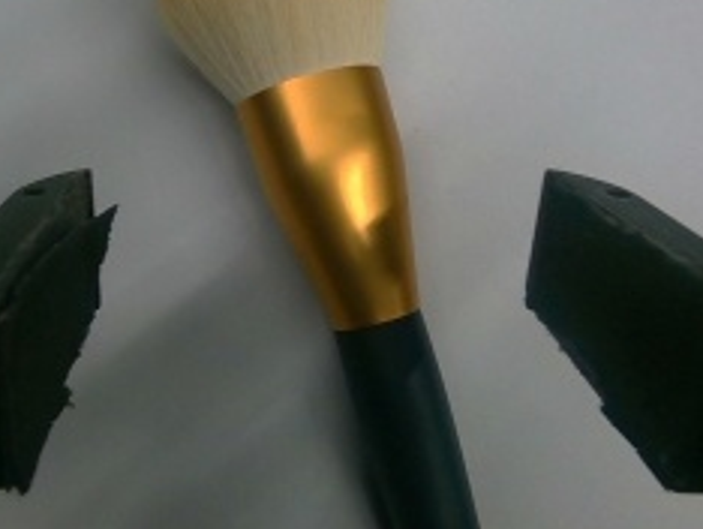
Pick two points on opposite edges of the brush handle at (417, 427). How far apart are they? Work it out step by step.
Real size ≈ 1.7 cm
Endpoints: (365, 441), (452, 419)
Size in pixels = √((452 - 365)² + (441 - 419)²) = 90 px
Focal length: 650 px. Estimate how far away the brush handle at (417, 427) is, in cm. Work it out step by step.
Distance from the camera = focal length · real size / size in pixels = 650 · 1.7 / 90 = 12.3 cm
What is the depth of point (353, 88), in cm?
12.1
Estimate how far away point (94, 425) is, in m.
0.13
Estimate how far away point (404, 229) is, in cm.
12.3
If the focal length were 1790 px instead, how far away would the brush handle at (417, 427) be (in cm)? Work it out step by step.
Distance from the camera = focal length · real size / size in pixels = 1790 · 1.7 / 90 = 33.8 cm
